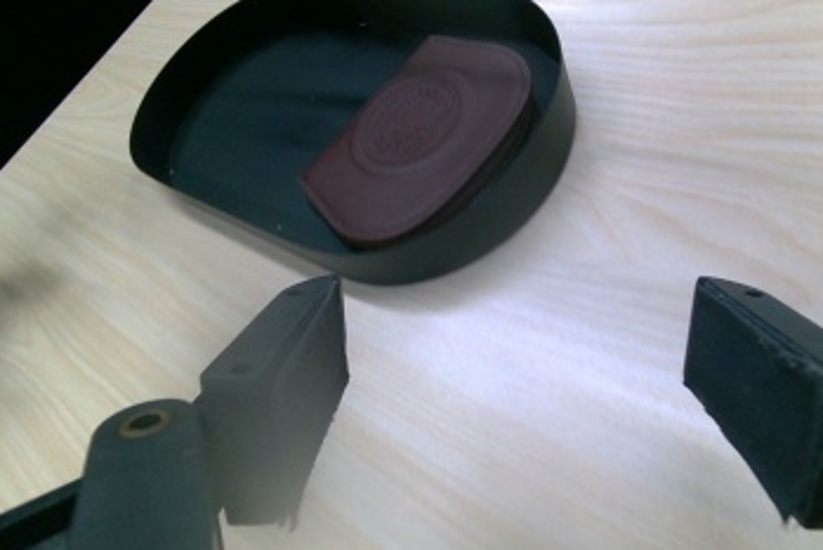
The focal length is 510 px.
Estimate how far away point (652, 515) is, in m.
0.15
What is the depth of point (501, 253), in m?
0.21
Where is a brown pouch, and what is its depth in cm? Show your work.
Location: (435, 133)
Edge pixels: (339, 235), (513, 52)
Apparent size = √((513 − 339)² + (235 − 52)²) = 253 px
True size ≈ 10.8 cm
Distance from the camera = focal length × true size ÷ apparent size = 510 × 10.8 ÷ 253 = 21.8 cm
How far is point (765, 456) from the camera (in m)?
0.08
